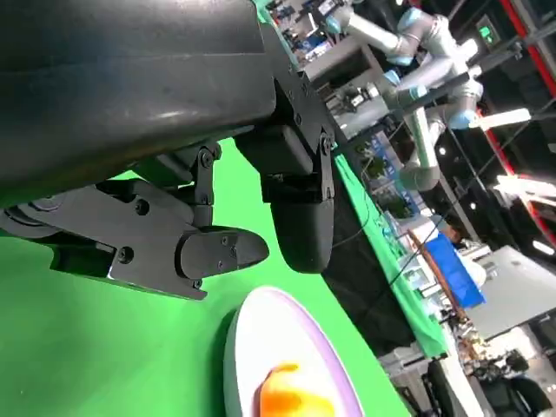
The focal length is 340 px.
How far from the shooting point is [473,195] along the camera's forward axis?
5778 millimetres

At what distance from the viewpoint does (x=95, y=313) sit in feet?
0.543

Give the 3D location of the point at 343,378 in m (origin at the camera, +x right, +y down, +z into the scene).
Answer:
(0.060, 0.166, 0.333)

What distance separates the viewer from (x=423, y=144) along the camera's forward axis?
1.572 metres

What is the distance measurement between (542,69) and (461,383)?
4.383 metres

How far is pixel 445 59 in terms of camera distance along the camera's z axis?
1652mm

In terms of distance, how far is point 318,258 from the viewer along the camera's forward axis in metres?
0.156

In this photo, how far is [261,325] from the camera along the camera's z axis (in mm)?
284

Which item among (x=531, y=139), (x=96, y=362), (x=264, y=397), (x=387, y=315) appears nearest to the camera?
(x=96, y=362)

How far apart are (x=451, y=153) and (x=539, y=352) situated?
336.8cm

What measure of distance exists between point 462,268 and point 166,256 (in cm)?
112.2

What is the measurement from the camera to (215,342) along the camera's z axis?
23.5 centimetres

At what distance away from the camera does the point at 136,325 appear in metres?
0.184

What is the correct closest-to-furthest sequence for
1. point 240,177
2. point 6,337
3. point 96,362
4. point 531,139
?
point 6,337 → point 96,362 → point 240,177 → point 531,139

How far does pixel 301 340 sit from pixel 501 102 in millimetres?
6004

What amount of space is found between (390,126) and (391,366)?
708 millimetres

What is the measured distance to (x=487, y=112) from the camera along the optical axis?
5402 millimetres

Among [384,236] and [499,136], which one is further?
[499,136]

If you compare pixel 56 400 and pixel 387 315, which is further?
pixel 387 315

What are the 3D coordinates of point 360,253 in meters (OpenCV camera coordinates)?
(0.225, 0.126, 0.988)

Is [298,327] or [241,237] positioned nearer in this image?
[241,237]

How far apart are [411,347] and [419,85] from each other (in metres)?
1.216

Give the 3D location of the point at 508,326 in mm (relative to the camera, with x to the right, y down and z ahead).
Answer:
(807, 418, 1209)
